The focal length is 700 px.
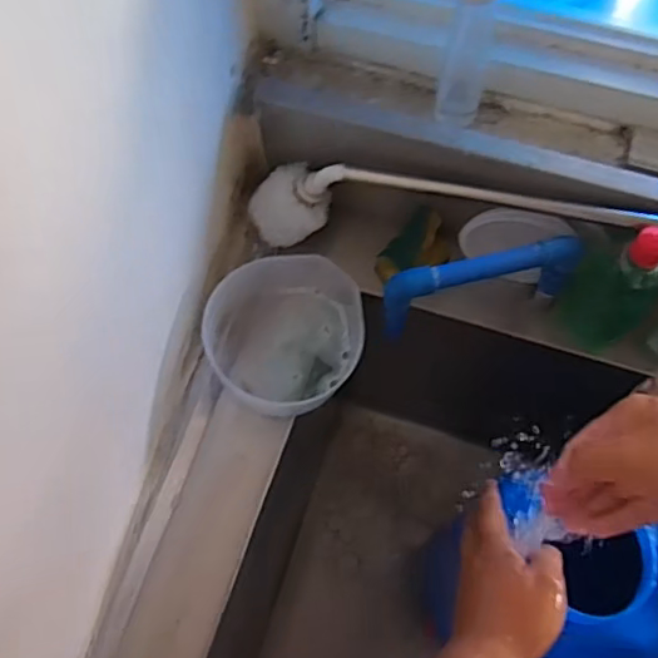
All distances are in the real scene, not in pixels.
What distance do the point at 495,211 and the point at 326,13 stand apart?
0.244 metres

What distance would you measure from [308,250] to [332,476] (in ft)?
1.313

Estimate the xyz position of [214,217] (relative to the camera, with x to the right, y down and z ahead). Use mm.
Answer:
(-111, -108, 689)

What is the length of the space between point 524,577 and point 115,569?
1.114 feet

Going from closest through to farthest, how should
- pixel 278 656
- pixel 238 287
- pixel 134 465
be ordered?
pixel 134 465 → pixel 238 287 → pixel 278 656

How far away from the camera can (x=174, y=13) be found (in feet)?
1.633

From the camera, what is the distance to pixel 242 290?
68.7 cm

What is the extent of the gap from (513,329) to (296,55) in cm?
34.7

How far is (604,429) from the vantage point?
432 millimetres

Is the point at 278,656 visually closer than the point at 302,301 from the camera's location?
No

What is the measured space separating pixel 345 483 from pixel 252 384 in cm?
39.4

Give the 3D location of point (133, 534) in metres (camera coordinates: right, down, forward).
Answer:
(-0.171, 0.180, 0.617)

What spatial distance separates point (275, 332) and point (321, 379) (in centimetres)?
6.5

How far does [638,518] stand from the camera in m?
0.477

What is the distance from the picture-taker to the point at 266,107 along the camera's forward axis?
0.656 metres

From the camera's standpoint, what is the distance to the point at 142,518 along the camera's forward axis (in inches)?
24.60

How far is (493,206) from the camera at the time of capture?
65.3cm

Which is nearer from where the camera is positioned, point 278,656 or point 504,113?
point 504,113

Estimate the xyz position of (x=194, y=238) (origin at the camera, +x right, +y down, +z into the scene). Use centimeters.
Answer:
(-12.3, -8.2, 64.8)

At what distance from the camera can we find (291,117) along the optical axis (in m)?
0.651

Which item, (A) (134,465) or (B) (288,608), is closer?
(A) (134,465)

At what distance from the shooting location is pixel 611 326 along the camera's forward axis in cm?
67.8

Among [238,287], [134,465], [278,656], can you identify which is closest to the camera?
[134,465]
